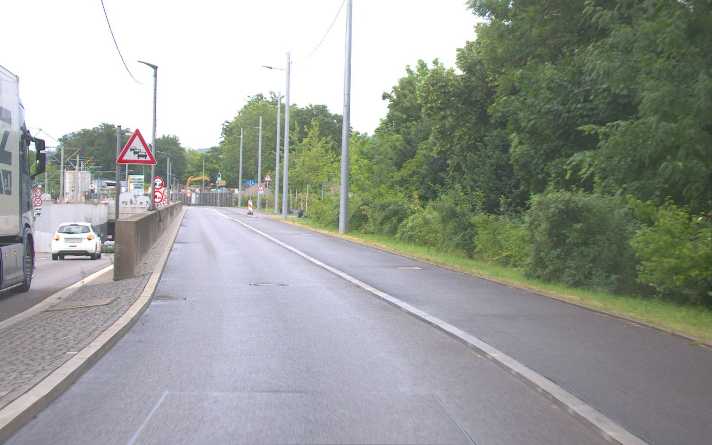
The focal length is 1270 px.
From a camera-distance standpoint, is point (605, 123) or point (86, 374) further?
point (605, 123)

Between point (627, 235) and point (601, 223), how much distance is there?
499 mm

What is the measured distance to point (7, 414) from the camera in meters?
8.86

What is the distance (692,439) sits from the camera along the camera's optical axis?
8.07 m

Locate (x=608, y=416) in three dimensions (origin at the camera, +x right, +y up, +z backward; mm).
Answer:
(1805, -1400, -9010)

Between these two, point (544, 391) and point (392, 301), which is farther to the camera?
point (392, 301)

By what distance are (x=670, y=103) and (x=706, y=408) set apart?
14.4 metres

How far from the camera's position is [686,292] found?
21.4 meters

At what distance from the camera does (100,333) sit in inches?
558

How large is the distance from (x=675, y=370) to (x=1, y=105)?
12.9 m

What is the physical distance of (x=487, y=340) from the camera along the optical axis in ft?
45.8

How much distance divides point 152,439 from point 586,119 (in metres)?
20.5

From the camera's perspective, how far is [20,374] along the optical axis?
428 inches

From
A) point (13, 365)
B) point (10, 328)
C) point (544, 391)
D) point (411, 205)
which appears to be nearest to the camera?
point (544, 391)

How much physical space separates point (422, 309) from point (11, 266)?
767 centimetres

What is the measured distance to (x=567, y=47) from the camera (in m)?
32.8

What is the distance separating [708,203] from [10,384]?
17.8m

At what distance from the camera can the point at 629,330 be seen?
15.1m

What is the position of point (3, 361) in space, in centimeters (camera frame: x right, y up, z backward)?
(-331, -135, -1203)

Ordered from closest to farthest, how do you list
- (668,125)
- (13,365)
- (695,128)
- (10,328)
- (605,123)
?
1. (13,365)
2. (10,328)
3. (695,128)
4. (668,125)
5. (605,123)

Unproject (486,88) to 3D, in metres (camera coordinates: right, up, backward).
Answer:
(5.28, 5.10, -50.45)

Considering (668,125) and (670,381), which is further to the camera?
(668,125)

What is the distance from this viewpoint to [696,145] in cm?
2267
